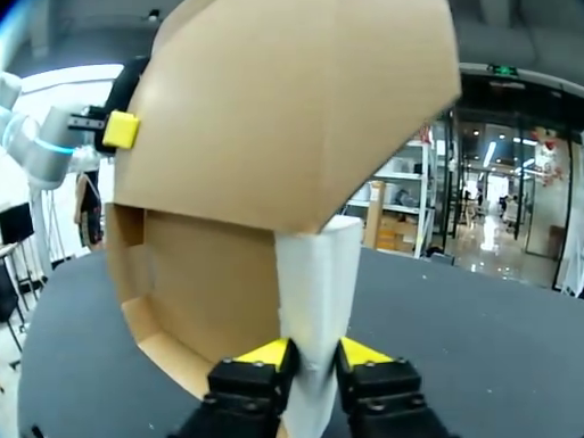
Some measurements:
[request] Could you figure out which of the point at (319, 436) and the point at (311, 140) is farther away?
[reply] The point at (319, 436) is further.
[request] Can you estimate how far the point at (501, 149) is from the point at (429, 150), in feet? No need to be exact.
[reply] approx 12 feet
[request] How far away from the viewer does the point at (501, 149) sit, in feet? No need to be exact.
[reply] Looks like 12 feet.
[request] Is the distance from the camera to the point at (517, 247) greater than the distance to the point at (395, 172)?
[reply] yes
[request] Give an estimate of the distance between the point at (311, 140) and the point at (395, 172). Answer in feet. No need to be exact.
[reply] That's roughly 9 feet.
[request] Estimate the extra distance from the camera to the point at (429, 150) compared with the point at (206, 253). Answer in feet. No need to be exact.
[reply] About 7 feet further away.
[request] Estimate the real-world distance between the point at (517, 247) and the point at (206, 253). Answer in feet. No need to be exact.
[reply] Looks like 18 feet.
